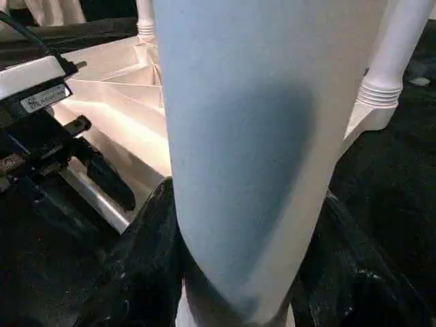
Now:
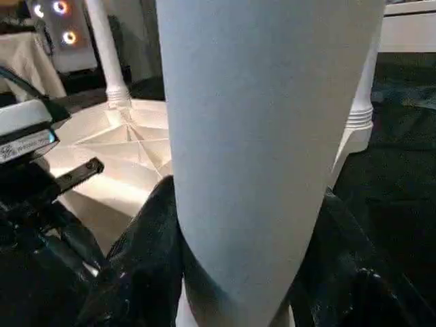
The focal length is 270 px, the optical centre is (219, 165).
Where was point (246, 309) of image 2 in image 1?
moved
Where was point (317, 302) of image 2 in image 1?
on the gripper
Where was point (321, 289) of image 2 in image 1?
on the gripper
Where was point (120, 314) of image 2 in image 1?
on the gripper
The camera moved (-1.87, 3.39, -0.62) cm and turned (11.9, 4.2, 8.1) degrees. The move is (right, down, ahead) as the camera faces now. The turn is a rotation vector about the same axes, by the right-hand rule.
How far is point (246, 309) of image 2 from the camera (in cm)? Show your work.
In image 1: it moved, so can't triangulate
Depth by eye ≈ 7.3 cm
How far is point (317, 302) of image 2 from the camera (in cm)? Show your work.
In image 1: it moves with the camera, so can't triangulate
Depth by eye ≈ 7.0 cm
